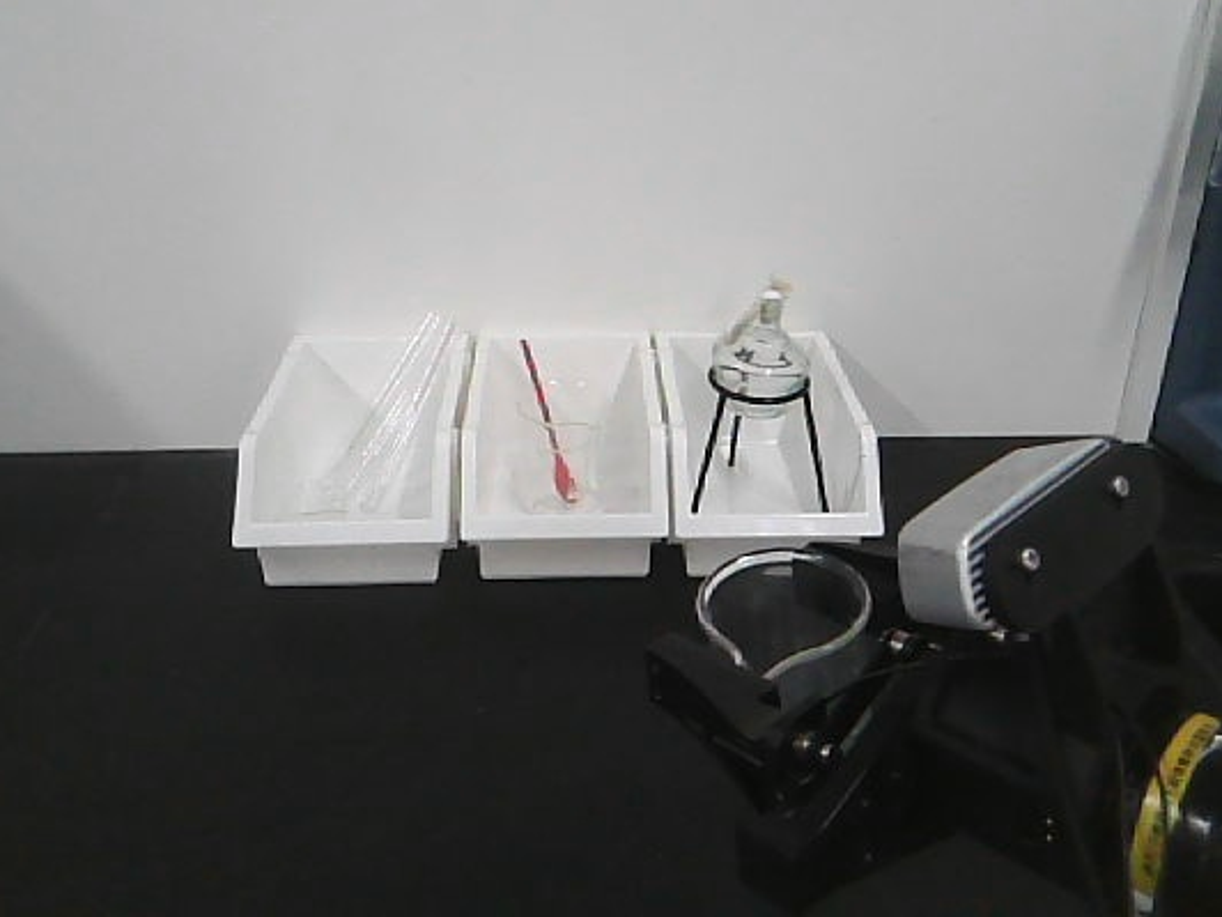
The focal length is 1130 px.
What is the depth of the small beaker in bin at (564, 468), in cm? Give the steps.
Edges: (524, 468), (605, 468)
True size ≈ 7.0 cm
Size in the image = 605 - 524 = 81 px
Distance = focal length × true size / size in the image = 1130 × 7.0 / 81 = 97.7 cm
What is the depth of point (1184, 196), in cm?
96.8
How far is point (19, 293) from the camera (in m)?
0.99
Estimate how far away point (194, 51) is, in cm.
91.1
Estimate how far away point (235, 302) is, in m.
0.99
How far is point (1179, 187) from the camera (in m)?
0.97
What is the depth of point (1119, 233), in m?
1.00
